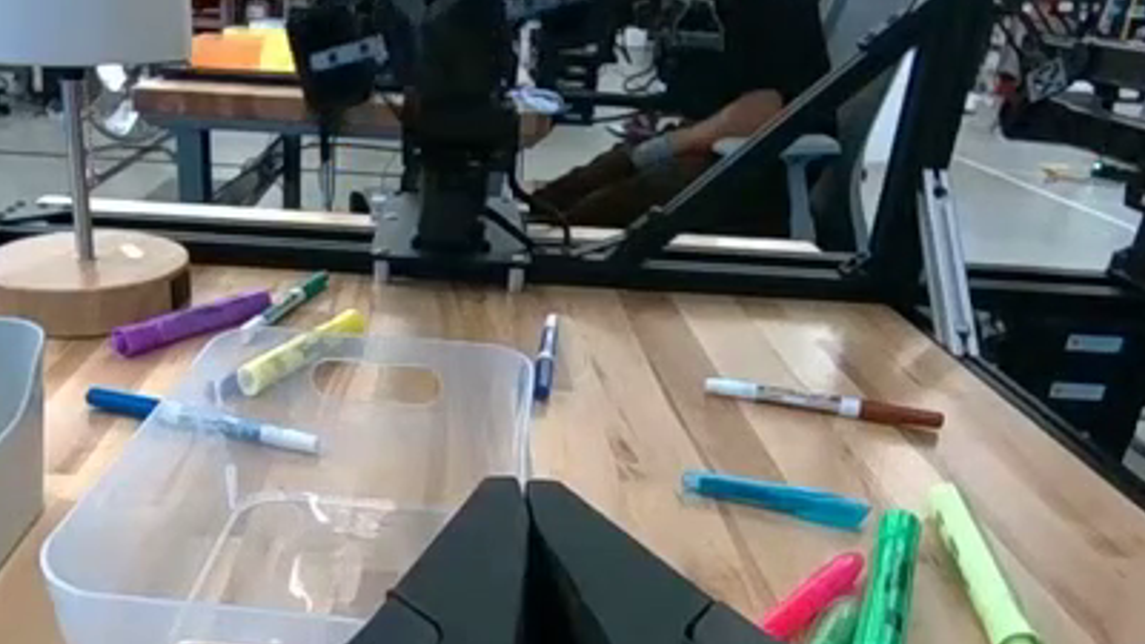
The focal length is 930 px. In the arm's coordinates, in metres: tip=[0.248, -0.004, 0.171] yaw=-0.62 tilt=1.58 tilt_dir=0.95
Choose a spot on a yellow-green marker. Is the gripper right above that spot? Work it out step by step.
Yellow-green marker: pixel (963, 536)
Going straight down, the gripper lands: below the picture
Gap right in the picture ≈ 0.226 m
Gap up in the picture ≈ 0.268 m
Picture right, in the arm's axes = (cos(yaw), sin(yaw)) = (cos(-0.62), sin(-0.62)) = (0.814, -0.581)
Picture up, in the arm's axes = (-sin(yaw), cos(yaw)) = (0.581, 0.814)
Move = gap right * picture right + gap up * picture up = 0.226 * (0.814, -0.581) + 0.268 * (0.581, 0.814) = (0.340, 0.087) m
New position = tip + move = (0.248, -0.004) + (0.340, 0.087) = (0.588, 0.083) m
Length of the move = sqrt(0.340^2 + 0.087^2) = 0.351 m
Lined up (within 0.02 m)? 0.351 >= 0.02, so no
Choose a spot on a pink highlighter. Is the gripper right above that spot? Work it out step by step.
Pink highlighter: pixel (828, 585)
Going straight down, the gripper lands: below the picture
Gap right in the picture ≈ 0.154 m
Gap up in the picture ≈ 0.235 m
Picture right, in the arm's axes = (cos(yaw), sin(yaw)) = (cos(-0.62), sin(-0.62)) = (0.814, -0.581)
Picture up, in the arm's axes = (-sin(yaw), cos(yaw)) = (0.581, 0.814)
Move = gap right * picture right + gap up * picture up = 0.154 * (0.814, -0.581) + 0.235 * (0.581, 0.814) = (0.262, 0.102) m
New position = tip + move = (0.248, -0.004) + (0.262, 0.102) = (0.510, 0.098) m
Length of the move = sqrt(0.262^2 + 0.102^2) = 0.281 m
Lined up (within 0.02 m)? 0.281 >= 0.02, so no
